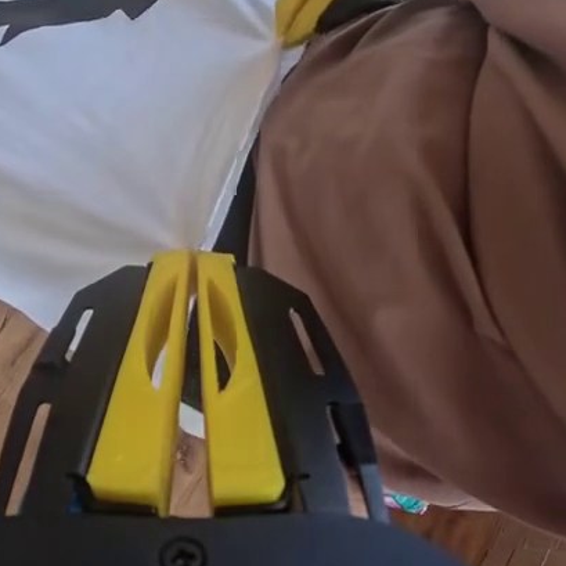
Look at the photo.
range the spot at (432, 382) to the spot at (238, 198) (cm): 16.1
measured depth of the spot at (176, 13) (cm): 34.5
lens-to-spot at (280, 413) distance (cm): 7.7
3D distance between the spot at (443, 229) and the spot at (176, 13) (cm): 36.2
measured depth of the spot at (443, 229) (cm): 17.4
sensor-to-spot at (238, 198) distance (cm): 25.2
